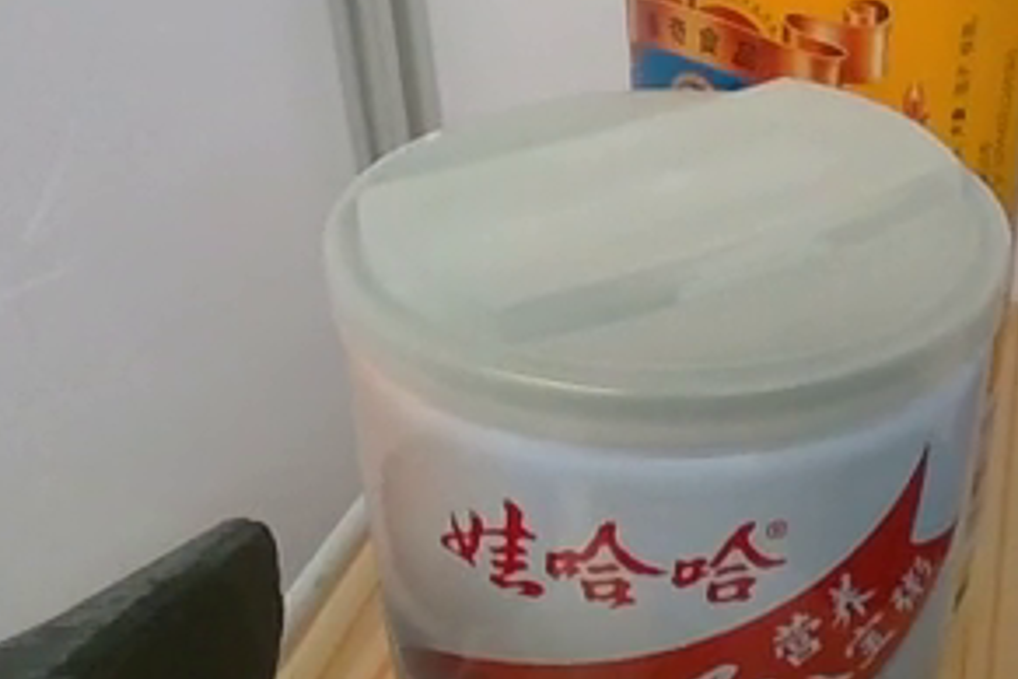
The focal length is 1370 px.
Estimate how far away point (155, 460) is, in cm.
59.8
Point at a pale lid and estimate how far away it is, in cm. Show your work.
Position in the image: (760, 260)
Edge pixels: (332, 290), (1009, 244)
Span in pixels = sqrt((1009 - 332)^2 + (290 - 244)^2) = 679 px
Real span ≈ 6.3 cm
Distance = focal length * real span / span in pixels = 1370 * 6.3 / 679 = 12.7 cm
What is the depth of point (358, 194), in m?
0.13
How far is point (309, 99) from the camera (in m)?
0.61
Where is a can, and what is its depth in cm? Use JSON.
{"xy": [666, 337], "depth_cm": 11.4}
